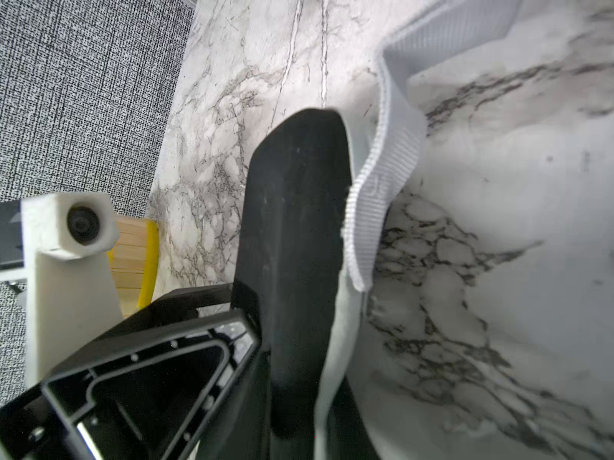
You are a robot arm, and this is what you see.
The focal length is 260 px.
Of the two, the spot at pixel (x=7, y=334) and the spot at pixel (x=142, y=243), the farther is the spot at pixel (x=7, y=334).
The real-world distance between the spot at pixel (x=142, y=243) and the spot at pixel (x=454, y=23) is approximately 40.0 centimeters.
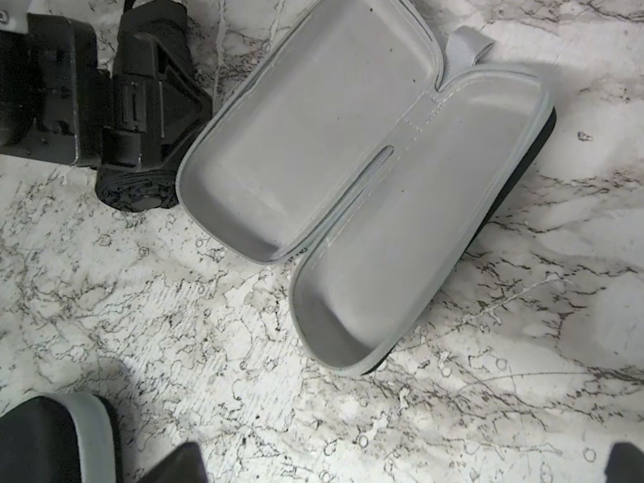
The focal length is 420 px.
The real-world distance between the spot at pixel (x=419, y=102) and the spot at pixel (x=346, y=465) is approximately 20.6 centimeters.
